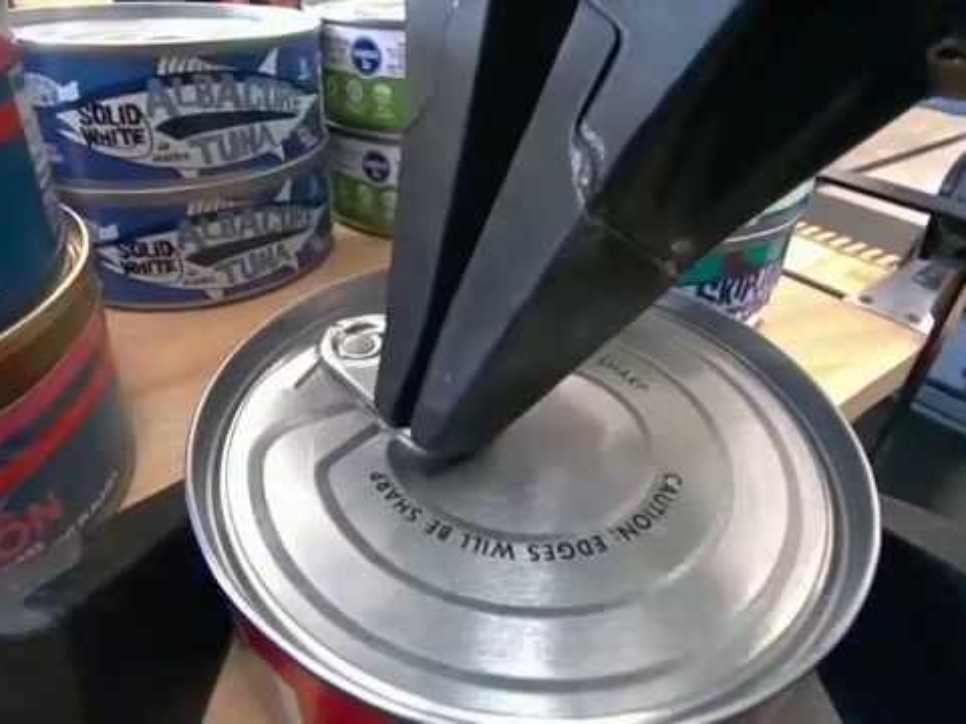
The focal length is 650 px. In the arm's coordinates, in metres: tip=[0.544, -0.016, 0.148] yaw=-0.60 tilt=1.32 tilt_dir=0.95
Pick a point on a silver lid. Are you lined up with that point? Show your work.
Silver lid: pixel (614, 576)
Where the gripper would land, going straight down: (508, 481)
Offset right in the image ≈ 0.007 m
Offset up in the image ≈ -0.035 m
Image right, in the arm's axes = (cos(yaw), sin(yaw)) = (cos(-0.60), sin(-0.60)) = (0.825, -0.565)
Image up, in the arm's axes = (-sin(yaw), cos(yaw)) = (0.565, 0.825)
Move = offset right * image right + offset up * image up = 0.007 * (0.825, -0.565) + (-0.035) * (0.565, 0.825) = (-0.014, -0.033) m
Goal = tip + move = (0.544, -0.016) + (-0.014, -0.033) = (0.530, -0.049) m
Distance to move = sqrt((-0.014)^2 + (-0.033)^2) = 0.036 m
Lined up (within 0.02 m)? 0.036 >= 0.02, so no
